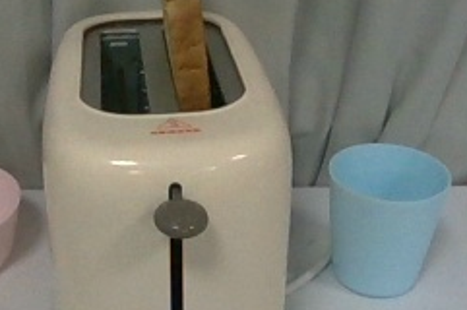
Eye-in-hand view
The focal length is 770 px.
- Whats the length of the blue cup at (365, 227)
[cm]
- Somewhere around 9.8 centimeters.
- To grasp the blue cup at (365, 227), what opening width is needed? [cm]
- roughly 6.1 centimeters
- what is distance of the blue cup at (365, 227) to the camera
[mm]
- Close to 467 millimeters.
